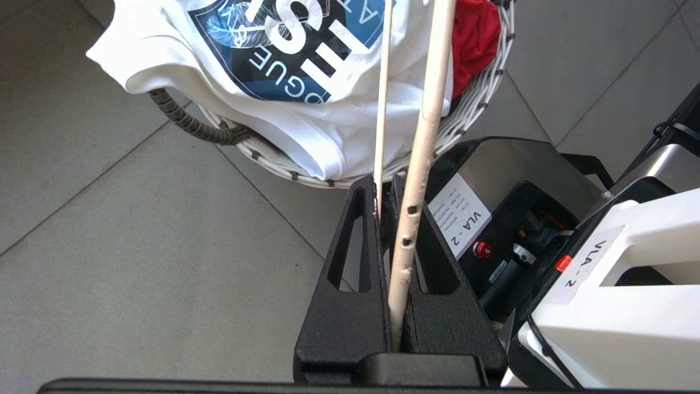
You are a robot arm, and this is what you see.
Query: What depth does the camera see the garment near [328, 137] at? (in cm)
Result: The camera is separated from the garment near [328, 137] by 33.5cm.
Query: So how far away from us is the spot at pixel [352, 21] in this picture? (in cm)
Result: Along the camera's viewing axis, the spot at pixel [352, 21] is 26.7cm out.
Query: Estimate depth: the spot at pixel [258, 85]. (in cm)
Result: The camera sees the spot at pixel [258, 85] at a depth of 29.2cm.
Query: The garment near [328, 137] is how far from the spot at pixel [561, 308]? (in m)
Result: The direct distance between the spot at pixel [561, 308] and the garment near [328, 137] works out to 0.275m.
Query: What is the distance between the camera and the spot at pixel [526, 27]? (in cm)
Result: The spot at pixel [526, 27] has a depth from the camera of 82.6cm.
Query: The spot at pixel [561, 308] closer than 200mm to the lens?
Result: Nope.
